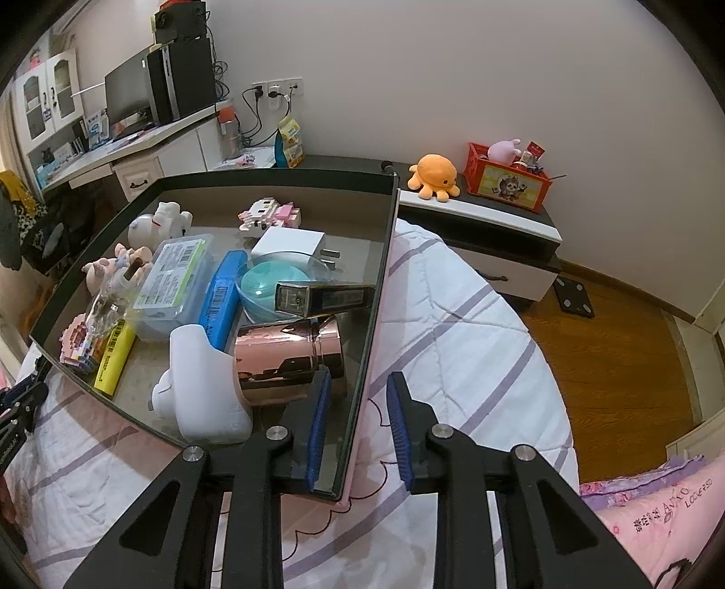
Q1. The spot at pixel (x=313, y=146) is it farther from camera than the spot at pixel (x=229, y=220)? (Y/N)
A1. Y

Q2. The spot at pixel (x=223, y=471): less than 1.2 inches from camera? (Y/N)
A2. N

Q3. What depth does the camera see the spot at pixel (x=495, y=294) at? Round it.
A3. 8 inches

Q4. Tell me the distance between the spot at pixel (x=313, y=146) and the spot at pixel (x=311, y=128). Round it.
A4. 3 inches

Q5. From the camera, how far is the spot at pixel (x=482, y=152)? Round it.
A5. 37 inches

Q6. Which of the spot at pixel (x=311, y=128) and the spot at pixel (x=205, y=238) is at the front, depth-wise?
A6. The spot at pixel (x=205, y=238)

